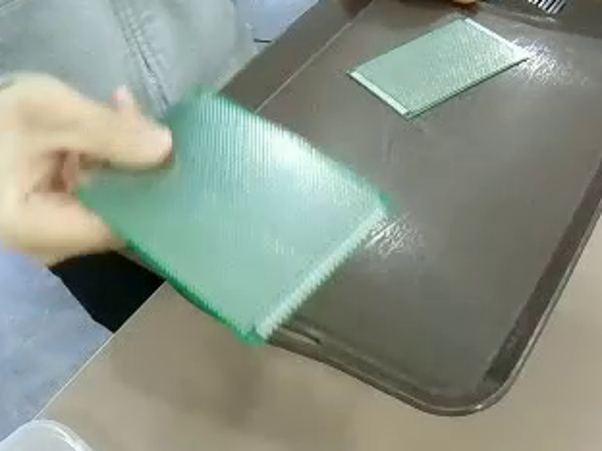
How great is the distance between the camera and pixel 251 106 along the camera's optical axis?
586 millimetres

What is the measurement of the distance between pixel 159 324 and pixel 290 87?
0.262 m

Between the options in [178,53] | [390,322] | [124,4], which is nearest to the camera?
[390,322]

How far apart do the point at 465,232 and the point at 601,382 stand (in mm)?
245

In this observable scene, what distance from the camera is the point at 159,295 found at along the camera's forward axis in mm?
687

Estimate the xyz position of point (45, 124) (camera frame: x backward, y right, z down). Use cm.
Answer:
(-33.1, -12.7, -5.3)

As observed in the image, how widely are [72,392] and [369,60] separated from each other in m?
0.412

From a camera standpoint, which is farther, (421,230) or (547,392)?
(547,392)

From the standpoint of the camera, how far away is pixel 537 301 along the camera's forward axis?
1.249ft

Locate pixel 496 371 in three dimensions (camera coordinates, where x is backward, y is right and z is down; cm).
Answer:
(-36.5, 10.8, 7.8)

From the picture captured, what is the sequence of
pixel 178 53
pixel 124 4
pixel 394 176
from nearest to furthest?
pixel 394 176 → pixel 124 4 → pixel 178 53

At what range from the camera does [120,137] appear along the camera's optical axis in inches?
12.99

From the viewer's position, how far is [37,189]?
1.117ft

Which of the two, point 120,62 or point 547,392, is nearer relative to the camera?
point 547,392

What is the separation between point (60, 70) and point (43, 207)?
0.309 m

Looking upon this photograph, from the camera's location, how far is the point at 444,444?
1.822 feet

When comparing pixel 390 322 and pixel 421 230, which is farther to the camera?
pixel 421 230

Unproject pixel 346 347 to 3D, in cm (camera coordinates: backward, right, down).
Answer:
(-40.3, 2.7, 7.1)

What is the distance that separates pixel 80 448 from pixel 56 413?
14.6 cm

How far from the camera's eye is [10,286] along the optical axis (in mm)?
1782

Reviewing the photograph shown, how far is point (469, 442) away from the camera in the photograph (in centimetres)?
55.4

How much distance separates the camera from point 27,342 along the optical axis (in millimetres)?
1659

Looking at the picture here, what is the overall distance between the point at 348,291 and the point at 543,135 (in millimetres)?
183
